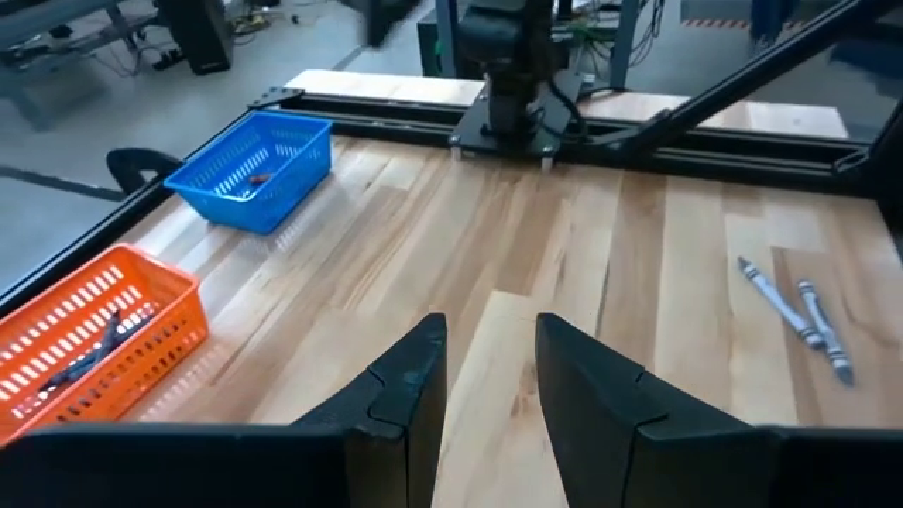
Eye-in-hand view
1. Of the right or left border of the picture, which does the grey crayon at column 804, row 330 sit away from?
left
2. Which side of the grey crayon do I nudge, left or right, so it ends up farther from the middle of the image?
left
